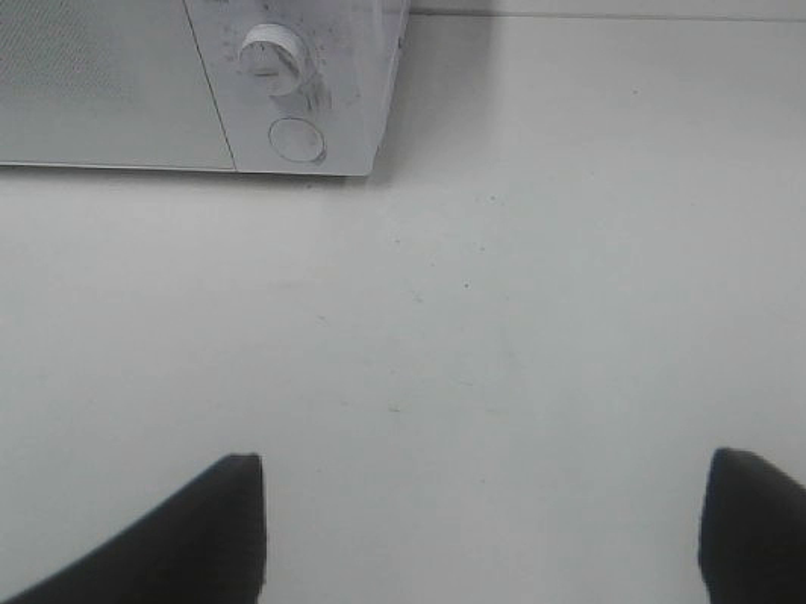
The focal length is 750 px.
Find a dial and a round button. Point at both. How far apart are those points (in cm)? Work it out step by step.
Dial: at (274, 55), depth ≈ 43.1 cm
Round button: at (294, 138), depth ≈ 49.6 cm
Gap in the image plane ≈ 3.3 cm
Depth gap = 49.6 - 43.1 = 6.5 cm
Straight-line distance = √(gap in the image plane² + depth gap²) = √(3.3² + 6.5²) = 7.3 cm
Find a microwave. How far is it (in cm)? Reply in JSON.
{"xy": [167, 73], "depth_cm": 46.3}
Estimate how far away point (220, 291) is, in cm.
47.3
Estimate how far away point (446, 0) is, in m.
0.703
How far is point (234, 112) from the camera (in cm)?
48.3
